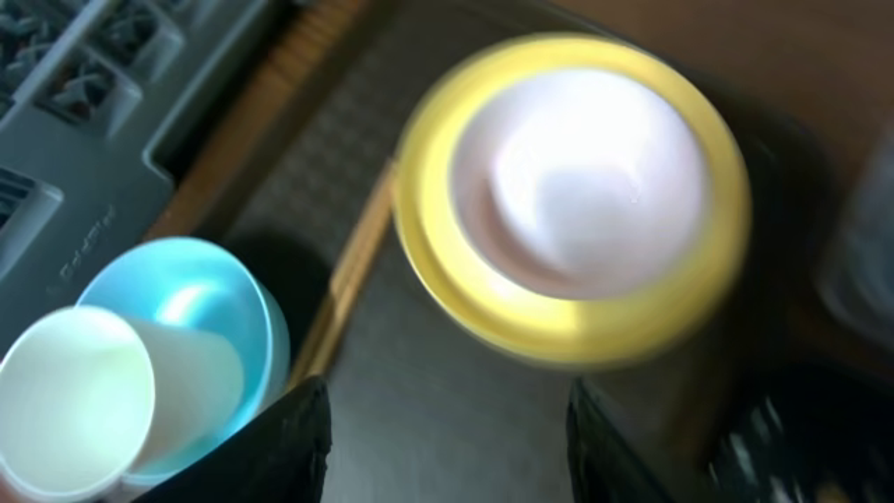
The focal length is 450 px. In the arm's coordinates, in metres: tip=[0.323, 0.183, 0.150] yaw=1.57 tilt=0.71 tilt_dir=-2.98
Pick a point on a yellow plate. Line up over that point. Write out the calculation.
Yellow plate: at (563, 333)
Spot straight below the gripper: (482, 391)
Gap right in the picture ≈ 0.042 m
Gap up in the picture ≈ 0.031 m
Picture right, in the arm's axes = (cos(yaw), sin(yaw)) = (cos(1.57), sin(1.57)) = (0.001, 1.000)
Picture up, in the arm's axes = (-sin(yaw), cos(yaw)) = (-1.000, 0.001)
Move = gap right × picture right + gap up × picture up = 0.042 × (0.001, 1.000) + 0.031 × (-1.000, 0.001) = (-0.031, 0.042) m
New position = tip + move = (0.323, 0.183) + (-0.031, 0.042) = (0.292, 0.225) m
Distance to move = √((-0.031)² + 0.042²) = 0.052 m
Lined up to begin with (within 0.02 m)? 0.052 ≥ 0.02, so no
